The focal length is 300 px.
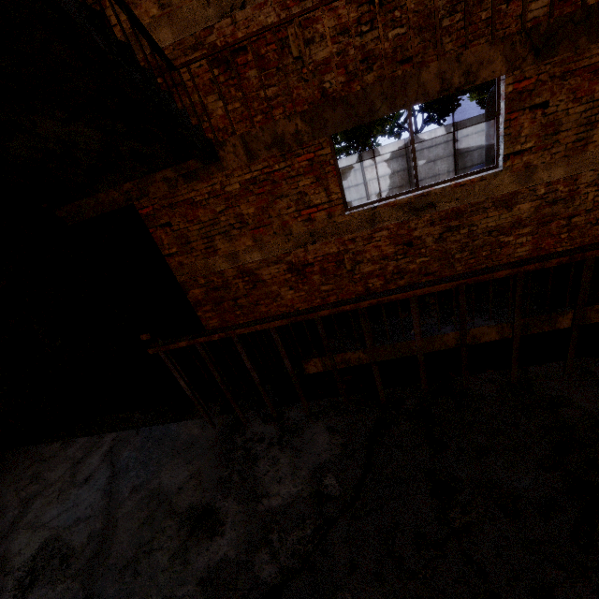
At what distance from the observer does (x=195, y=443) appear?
7.11ft

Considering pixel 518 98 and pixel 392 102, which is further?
pixel 518 98

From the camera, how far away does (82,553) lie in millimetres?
1733

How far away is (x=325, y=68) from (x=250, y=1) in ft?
4.17

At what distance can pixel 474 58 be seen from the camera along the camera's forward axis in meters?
2.97

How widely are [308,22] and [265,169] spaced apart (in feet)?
6.57

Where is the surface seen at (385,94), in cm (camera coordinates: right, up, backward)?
(90, 217, -316)

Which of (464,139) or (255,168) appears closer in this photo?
(255,168)

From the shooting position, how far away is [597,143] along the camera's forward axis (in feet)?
15.2

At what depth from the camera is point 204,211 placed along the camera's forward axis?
5555mm

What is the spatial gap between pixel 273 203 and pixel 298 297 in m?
2.00

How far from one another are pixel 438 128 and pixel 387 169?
3.60 meters

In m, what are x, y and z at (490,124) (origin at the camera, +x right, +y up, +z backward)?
(9.01, 8.21, -14.09)

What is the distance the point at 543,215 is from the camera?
5219 mm

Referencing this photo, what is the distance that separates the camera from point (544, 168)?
15.9ft

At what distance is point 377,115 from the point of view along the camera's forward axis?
3.27 m

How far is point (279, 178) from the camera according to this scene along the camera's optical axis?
17.0ft

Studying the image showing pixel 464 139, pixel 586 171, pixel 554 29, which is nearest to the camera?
pixel 554 29

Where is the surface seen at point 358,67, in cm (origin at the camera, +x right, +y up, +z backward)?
(62, 242, -313)

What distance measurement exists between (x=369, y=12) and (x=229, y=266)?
4471 millimetres

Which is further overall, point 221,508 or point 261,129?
point 261,129

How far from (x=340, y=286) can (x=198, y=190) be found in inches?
128

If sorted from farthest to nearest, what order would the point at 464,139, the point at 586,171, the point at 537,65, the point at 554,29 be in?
the point at 464,139 > the point at 586,171 > the point at 537,65 > the point at 554,29
